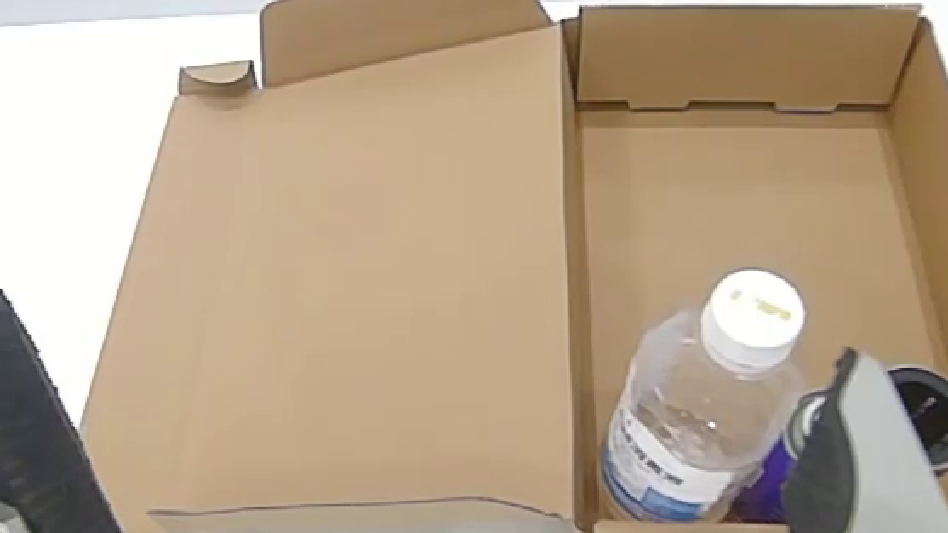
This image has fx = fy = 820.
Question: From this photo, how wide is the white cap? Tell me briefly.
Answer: Around 0.030 meters, I'd say.

